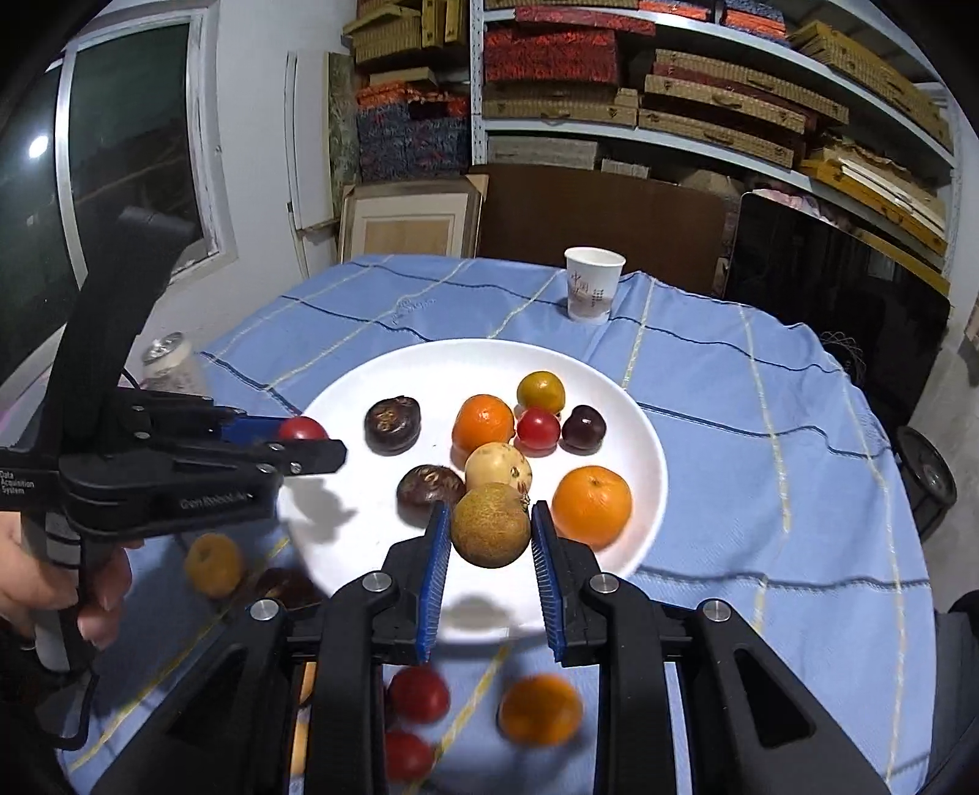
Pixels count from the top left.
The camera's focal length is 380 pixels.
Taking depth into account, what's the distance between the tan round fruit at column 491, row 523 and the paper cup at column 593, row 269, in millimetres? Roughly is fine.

They're about 364 mm apart.

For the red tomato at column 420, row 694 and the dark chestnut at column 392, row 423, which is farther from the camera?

The dark chestnut is the more distant one.

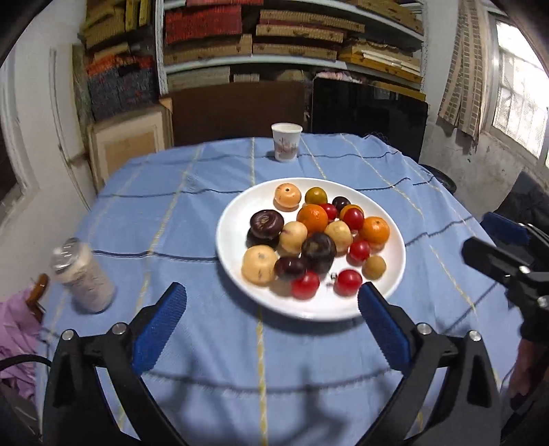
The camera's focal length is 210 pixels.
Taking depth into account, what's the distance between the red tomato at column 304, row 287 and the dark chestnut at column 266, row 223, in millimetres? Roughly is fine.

They're about 87 mm apart.

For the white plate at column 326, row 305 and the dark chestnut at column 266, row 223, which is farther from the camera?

The dark chestnut is the more distant one.

